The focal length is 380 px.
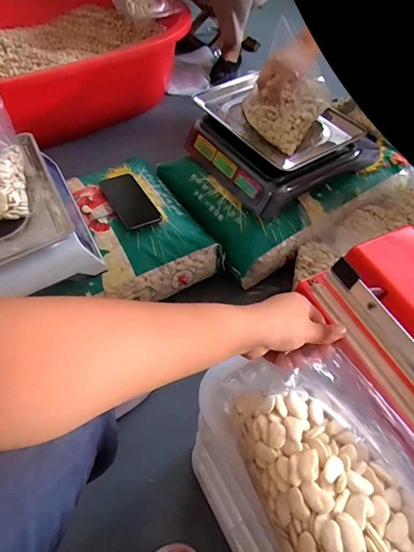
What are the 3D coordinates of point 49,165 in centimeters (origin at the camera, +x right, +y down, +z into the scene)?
(-33.4, -23.4, 81.0)

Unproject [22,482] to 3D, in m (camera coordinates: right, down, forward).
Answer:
(-0.130, 0.145, 0.270)

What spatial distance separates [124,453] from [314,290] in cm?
46.2

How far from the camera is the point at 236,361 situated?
0.429 m

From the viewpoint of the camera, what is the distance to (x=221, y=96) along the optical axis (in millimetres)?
927

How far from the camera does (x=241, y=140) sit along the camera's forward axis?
869 mm

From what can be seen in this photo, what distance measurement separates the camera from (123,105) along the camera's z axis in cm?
133.1

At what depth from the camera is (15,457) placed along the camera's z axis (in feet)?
0.881

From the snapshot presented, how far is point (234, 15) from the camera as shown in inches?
51.29

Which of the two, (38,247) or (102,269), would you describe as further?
(102,269)

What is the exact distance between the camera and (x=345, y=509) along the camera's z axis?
28.6cm

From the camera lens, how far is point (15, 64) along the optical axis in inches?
52.32

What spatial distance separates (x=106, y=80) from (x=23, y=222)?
0.738 m

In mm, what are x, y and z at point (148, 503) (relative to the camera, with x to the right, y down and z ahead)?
(-95, 371, 623)

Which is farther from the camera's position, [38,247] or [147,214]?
[147,214]

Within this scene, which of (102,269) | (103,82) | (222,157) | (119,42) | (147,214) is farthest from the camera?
(119,42)

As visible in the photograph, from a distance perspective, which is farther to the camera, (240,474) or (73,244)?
(73,244)

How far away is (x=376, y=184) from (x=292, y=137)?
0.312 meters

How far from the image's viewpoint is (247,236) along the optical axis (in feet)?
2.768

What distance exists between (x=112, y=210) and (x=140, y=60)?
2.227ft

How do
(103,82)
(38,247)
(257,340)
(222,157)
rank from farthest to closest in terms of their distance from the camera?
(103,82) > (222,157) > (38,247) > (257,340)

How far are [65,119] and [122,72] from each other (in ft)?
0.757

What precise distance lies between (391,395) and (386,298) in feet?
0.312
